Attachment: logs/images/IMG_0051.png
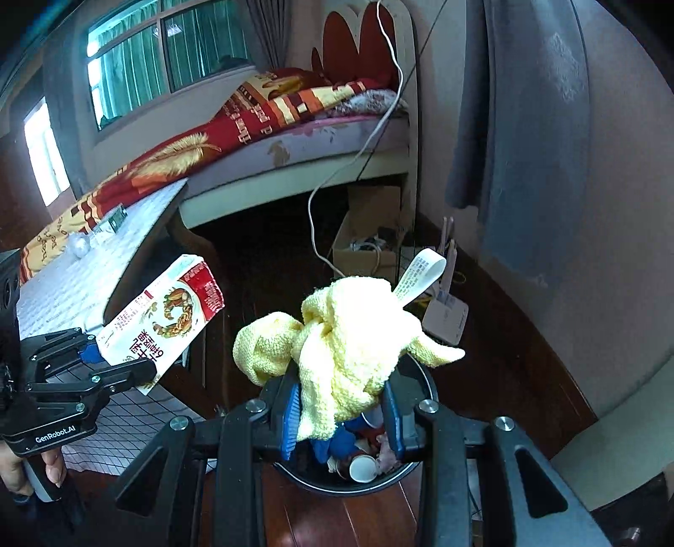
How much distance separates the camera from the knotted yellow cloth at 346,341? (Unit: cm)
8.8 cm

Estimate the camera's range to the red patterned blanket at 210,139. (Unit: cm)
56.6 cm

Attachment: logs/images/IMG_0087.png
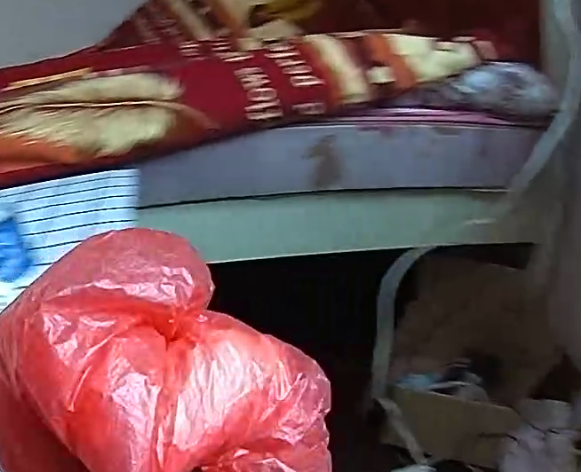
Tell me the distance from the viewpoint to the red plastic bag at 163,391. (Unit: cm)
10.2 cm

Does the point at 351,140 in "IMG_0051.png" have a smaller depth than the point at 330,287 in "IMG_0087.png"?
yes

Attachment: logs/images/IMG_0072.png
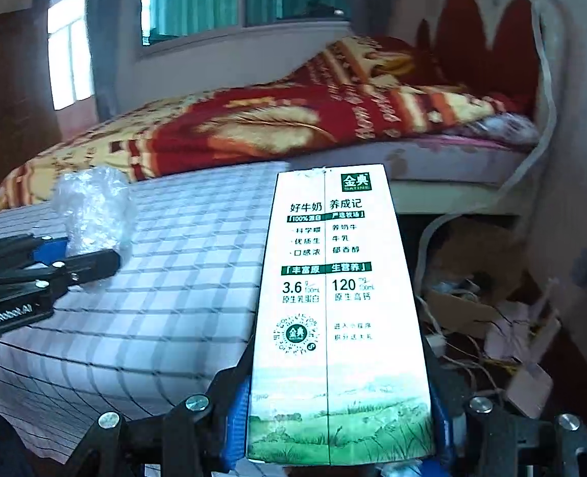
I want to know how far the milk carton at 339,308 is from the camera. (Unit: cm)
9.6 cm

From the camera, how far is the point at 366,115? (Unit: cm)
68.5 cm

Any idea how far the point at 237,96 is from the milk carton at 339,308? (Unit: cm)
119.6 cm

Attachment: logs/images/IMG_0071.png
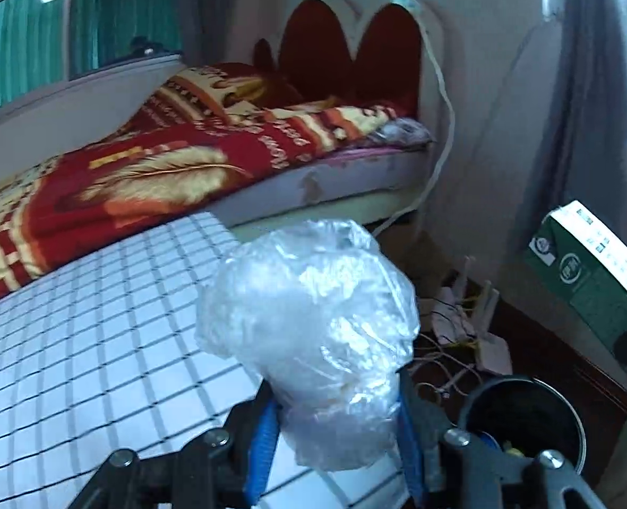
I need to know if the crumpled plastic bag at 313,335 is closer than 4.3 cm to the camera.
no

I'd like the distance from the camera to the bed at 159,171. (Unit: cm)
57.4 cm

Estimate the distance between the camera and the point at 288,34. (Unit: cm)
137.6 cm

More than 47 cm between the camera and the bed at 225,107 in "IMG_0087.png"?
yes

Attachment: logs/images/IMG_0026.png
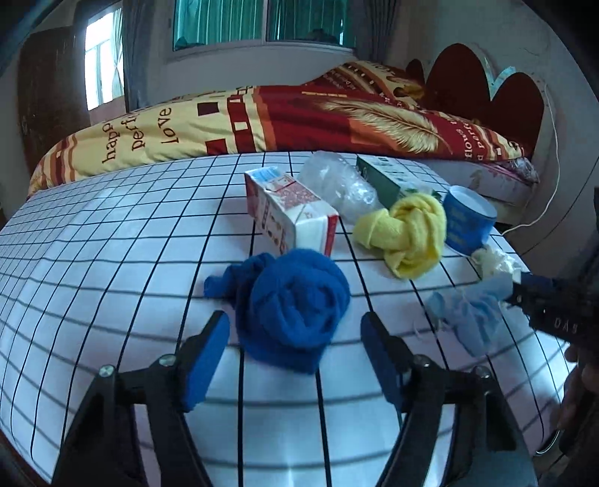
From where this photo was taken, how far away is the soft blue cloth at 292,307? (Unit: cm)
10.6 cm

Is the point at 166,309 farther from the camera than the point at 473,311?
yes

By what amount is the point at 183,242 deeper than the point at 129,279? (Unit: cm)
3.9 cm

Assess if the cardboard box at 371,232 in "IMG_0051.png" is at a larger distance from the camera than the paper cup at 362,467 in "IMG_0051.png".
yes

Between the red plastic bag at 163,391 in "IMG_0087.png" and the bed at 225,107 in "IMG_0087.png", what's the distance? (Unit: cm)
63.2 cm

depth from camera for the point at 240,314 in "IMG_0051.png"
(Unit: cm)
78.9 cm

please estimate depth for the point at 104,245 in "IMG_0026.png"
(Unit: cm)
20.0 cm

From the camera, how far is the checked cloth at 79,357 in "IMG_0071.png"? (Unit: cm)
27.4 cm

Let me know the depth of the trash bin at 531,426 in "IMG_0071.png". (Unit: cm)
44.5 cm

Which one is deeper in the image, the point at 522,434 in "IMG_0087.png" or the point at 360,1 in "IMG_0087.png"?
the point at 360,1 in "IMG_0087.png"

